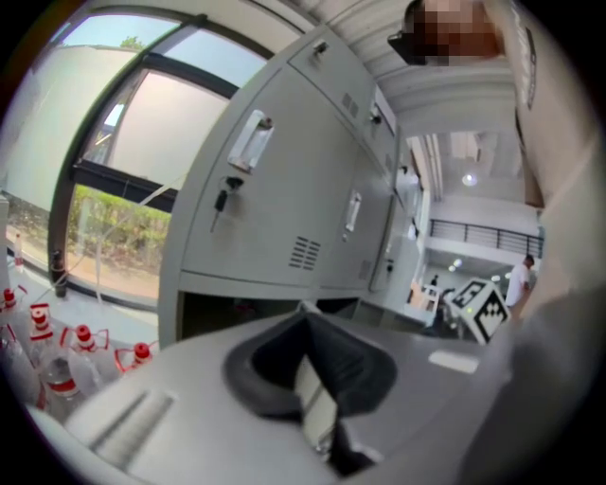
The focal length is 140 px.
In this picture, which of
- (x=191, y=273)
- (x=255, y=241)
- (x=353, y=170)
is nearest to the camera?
(x=191, y=273)

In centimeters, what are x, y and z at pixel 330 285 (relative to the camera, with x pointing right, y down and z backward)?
(7.3, 11.2, -37.0)

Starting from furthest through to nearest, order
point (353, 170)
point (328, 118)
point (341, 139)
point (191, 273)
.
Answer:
point (353, 170) → point (341, 139) → point (328, 118) → point (191, 273)

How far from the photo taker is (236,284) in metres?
0.214

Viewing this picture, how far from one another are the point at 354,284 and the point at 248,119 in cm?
50.3

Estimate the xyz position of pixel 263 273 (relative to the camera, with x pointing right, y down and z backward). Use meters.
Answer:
(-0.070, 0.052, -0.243)

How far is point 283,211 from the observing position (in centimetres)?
24.7

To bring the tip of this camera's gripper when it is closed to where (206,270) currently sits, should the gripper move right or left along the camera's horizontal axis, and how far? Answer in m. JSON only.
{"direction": "left", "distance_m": 0.149}

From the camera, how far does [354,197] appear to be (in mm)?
371

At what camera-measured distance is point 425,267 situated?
4758 millimetres

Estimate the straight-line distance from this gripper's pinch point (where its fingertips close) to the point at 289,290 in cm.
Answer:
18.3

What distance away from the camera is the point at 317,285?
336 mm

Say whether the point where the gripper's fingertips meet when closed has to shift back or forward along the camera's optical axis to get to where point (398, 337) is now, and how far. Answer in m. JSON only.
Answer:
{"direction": "back", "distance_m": 0.057}

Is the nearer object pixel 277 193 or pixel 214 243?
pixel 214 243

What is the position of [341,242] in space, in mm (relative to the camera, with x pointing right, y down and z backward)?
(98, -4, -366)

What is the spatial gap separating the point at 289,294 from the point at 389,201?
1.788ft

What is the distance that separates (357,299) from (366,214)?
1.041ft

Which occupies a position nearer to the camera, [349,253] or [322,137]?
[322,137]

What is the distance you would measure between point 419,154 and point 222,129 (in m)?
5.591

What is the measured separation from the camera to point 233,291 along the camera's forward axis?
212 mm

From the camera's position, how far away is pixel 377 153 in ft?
1.400

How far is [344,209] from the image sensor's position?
35.2 centimetres

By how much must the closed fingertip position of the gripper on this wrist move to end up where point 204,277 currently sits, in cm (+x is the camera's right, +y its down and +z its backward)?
(-15.3, -0.5, -7.1)

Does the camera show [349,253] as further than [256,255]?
Yes

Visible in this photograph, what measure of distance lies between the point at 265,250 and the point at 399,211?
68.0 cm

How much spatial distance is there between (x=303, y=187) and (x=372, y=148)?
0.345 m

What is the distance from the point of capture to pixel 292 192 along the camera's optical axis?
9.88 inches
